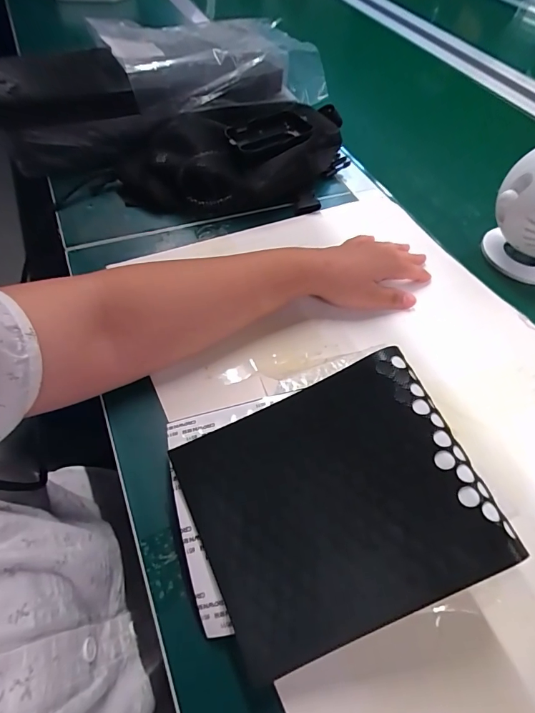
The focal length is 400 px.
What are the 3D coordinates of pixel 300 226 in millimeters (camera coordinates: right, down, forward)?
(40, -155, 474)

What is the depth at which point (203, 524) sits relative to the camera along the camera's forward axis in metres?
0.24

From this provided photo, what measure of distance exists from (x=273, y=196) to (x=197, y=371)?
0.814 ft

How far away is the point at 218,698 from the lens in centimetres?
22.0

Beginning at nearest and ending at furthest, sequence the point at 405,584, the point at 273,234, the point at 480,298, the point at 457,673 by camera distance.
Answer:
the point at 405,584, the point at 457,673, the point at 480,298, the point at 273,234

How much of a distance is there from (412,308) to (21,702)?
0.39 metres

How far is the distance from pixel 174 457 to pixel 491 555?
18.3cm

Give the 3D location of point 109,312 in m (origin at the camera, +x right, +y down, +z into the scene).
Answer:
(-0.115, -0.032, 0.289)

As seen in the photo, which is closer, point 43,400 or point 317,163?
point 43,400

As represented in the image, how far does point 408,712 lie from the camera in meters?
0.22

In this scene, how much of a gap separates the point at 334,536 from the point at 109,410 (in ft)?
0.63

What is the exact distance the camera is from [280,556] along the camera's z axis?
22.5 centimetres

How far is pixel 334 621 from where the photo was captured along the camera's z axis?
210mm

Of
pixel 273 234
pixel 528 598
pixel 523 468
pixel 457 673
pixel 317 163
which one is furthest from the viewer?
pixel 317 163

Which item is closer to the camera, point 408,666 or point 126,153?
point 408,666

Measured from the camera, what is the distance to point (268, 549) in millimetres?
227

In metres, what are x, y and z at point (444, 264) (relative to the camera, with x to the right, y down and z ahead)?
(0.192, -0.099, 0.431)

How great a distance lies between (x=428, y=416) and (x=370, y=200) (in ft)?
1.18

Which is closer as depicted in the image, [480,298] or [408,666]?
[408,666]

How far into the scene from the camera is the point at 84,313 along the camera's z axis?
0.929ft

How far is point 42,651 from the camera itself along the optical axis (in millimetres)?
203

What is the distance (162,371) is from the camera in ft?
1.08

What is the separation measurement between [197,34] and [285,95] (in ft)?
0.49
